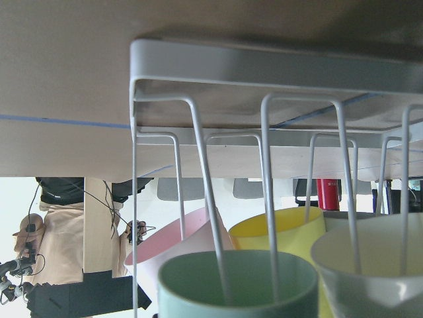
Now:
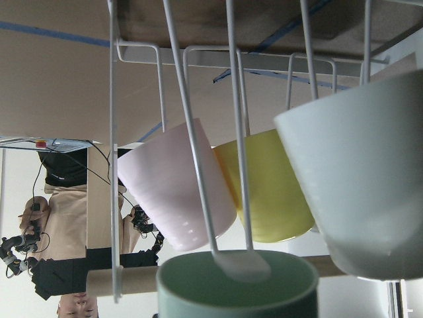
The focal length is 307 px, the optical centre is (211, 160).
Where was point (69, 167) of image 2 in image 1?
[65, 185]
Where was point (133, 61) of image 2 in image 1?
[148, 143]
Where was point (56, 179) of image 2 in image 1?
[52, 198]
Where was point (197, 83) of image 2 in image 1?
[209, 145]
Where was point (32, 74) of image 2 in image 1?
[37, 143]
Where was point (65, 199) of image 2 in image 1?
[61, 217]
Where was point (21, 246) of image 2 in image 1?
[16, 271]
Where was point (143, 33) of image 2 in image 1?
[159, 119]
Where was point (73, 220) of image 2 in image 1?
[69, 239]
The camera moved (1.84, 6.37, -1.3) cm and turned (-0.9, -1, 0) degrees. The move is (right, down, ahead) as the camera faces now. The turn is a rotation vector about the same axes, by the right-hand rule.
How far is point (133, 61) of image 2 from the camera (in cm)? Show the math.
In image 1: (148, 143)
Lens distortion: small
With the camera's turn undone = (148, 143) rotated by (0.9, 1, 0) degrees = (154, 138)
Parallax in y = 138 - 61 = 77 px
Pixels from centre = 138 - 160 = -22 px
Depth = (focal length * move down - pixels from centre * move ahead) / parallax = (307 * 6.37 - (-22) * (-1.3)) / 77 = (1955.59 - 28.6) / 77 = 1926.99 / 77 = 25.0 cm
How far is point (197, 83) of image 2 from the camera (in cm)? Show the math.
In image 1: (209, 145)
Lens distortion: small
With the camera's turn undone = (209, 145) rotated by (0.9, 1, 0) degrees = (214, 140)
Parallax in y = 140 - 83 = 57 px
Pixels from centre = 140 - 160 = -20 px
Depth = (focal length * move down - pixels from centre * move ahead) / parallax = (307 * 6.37 - (-20) * (-1.3)) / 57 = (1955.59 - 26) / 57 = 1929.59 / 57 = 33.9 cm
